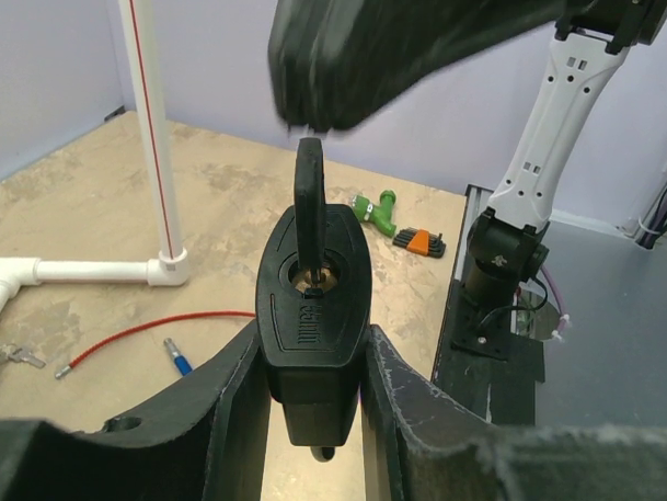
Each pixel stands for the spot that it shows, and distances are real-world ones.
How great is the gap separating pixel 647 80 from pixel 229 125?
0.727m

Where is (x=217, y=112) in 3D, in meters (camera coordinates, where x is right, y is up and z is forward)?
(-0.231, 0.275, 0.945)

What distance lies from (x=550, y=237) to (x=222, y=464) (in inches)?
30.97

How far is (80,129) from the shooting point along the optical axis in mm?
906

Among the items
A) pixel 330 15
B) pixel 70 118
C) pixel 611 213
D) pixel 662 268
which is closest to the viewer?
pixel 330 15

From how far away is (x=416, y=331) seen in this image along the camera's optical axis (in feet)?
1.923

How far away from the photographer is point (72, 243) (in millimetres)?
643

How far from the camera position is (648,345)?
0.598 metres

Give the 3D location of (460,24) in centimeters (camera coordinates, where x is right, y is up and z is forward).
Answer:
(2.3, 4.2, 8.6)

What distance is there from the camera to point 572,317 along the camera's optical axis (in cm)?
62.4

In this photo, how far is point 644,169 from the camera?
0.749 metres

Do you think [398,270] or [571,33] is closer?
[571,33]

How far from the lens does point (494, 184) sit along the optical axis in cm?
84.8

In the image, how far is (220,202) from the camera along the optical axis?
2.486 ft

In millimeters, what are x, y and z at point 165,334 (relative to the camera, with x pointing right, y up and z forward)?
(-192, -97, 541)

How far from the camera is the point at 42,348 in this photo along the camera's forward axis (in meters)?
0.510

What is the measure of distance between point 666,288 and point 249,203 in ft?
2.155

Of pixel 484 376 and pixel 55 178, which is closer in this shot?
pixel 484 376

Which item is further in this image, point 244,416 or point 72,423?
point 72,423

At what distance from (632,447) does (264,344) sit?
85 mm

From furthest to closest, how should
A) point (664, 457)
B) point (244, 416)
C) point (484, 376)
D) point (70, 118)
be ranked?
point (70, 118) > point (484, 376) > point (244, 416) > point (664, 457)

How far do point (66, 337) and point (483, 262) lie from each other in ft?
1.608

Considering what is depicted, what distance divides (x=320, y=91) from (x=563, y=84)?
1.518ft
